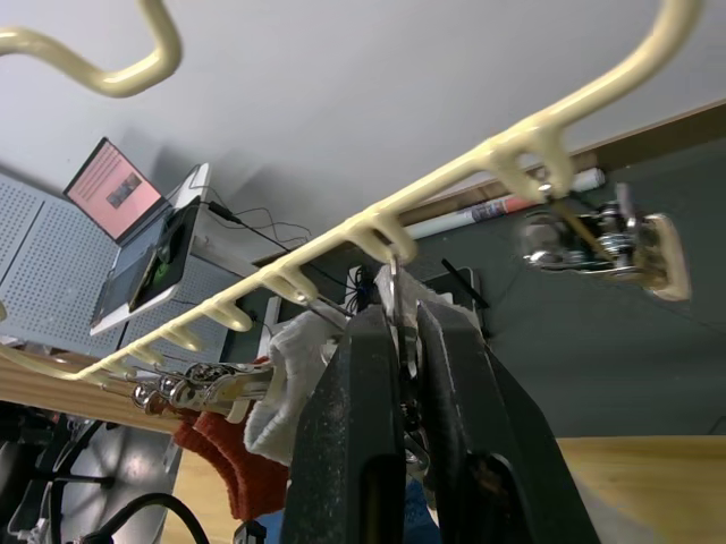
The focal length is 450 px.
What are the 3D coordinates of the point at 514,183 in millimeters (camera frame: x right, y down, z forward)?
(36, -20, 103)

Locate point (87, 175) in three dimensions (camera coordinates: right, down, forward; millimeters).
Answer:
(-702, -241, 1115)

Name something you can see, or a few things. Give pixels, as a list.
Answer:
- unused clip (601, 243)

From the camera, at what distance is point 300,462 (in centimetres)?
6.3

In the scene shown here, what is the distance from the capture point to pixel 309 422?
6.8 cm

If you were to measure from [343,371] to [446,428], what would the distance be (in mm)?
18

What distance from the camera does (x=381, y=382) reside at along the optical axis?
0.068 meters

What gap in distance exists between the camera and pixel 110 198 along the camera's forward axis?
1162 millimetres

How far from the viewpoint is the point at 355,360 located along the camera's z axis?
0.072 metres

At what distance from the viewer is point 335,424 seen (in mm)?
63

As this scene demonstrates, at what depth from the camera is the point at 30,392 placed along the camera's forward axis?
42.6 cm

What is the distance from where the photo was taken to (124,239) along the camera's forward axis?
128.6 centimetres

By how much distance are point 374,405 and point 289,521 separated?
0.019 metres
